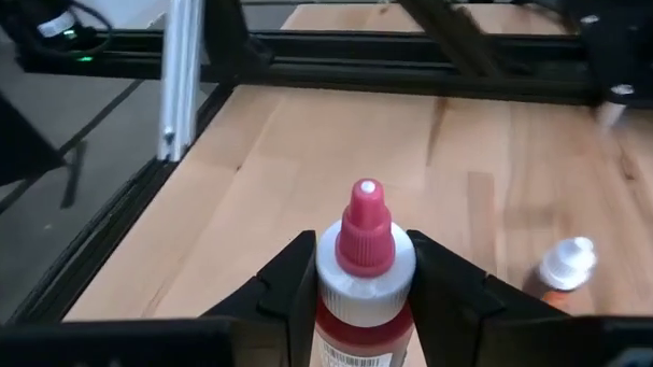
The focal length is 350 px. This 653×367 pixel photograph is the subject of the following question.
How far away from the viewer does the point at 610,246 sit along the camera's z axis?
0.191 meters

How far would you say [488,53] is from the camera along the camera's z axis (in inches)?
10.47

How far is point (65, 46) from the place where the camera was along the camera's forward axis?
40.5 cm

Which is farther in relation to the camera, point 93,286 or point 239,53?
point 239,53

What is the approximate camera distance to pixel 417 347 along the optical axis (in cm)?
16.9

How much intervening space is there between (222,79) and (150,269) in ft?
0.646

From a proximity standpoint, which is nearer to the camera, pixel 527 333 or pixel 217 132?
pixel 527 333

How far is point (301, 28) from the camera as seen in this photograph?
41.1 cm

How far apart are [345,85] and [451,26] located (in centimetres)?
10.7

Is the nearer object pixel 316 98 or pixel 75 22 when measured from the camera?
pixel 316 98

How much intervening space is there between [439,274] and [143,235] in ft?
0.740

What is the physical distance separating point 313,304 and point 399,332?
0.024 meters

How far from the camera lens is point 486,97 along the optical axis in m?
0.290

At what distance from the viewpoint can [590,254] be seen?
14.1cm

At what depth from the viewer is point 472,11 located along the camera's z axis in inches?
15.83

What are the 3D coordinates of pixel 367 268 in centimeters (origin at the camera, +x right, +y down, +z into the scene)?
(1.0, 2.0, 8.2)

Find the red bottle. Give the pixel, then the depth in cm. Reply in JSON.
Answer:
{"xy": [362, 292], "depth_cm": 8.1}

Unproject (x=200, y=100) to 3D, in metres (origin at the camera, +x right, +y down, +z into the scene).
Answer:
(-0.116, -0.077, 0.323)
